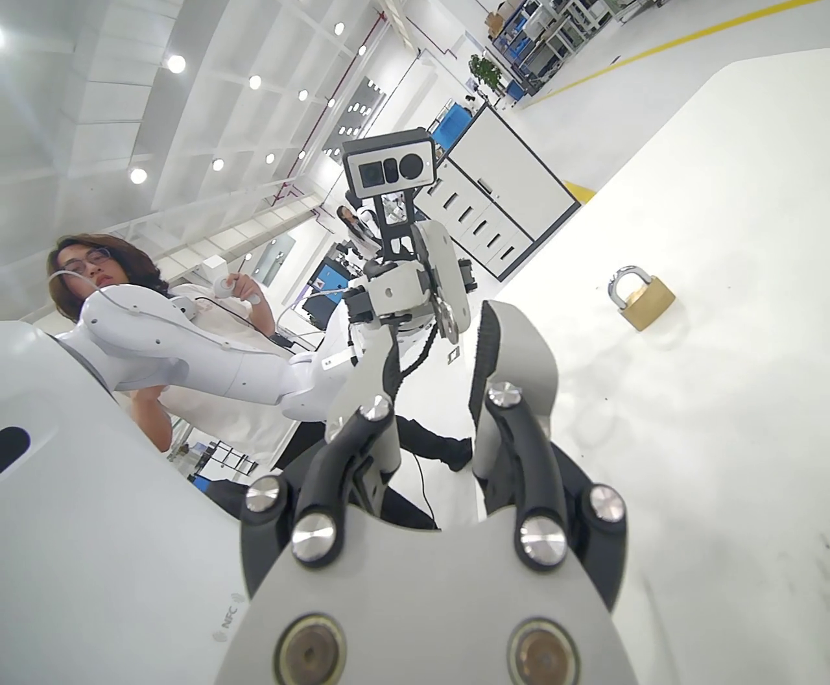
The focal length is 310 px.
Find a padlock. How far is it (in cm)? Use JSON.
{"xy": [646, 303], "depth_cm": 28.3}
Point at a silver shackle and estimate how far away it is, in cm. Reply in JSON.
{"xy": [618, 300], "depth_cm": 28.5}
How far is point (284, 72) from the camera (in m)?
4.179
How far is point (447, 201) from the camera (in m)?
2.051
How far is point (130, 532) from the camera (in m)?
0.243
